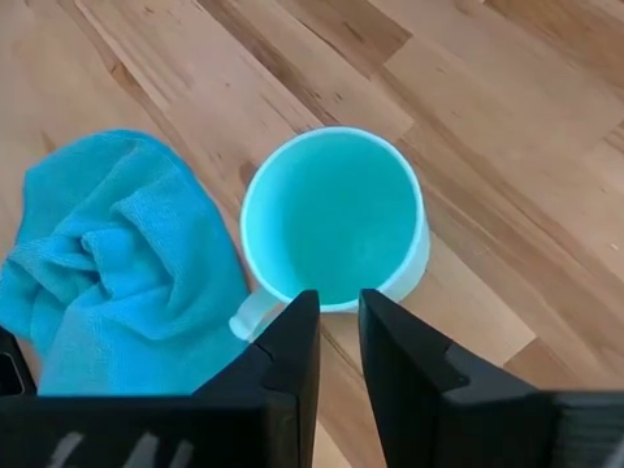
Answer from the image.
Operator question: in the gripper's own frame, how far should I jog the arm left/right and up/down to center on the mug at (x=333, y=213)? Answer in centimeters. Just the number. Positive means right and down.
0.9, 2.6
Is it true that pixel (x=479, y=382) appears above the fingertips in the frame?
no
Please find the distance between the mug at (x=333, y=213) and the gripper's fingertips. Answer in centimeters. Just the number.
16.5
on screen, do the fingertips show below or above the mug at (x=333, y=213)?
below
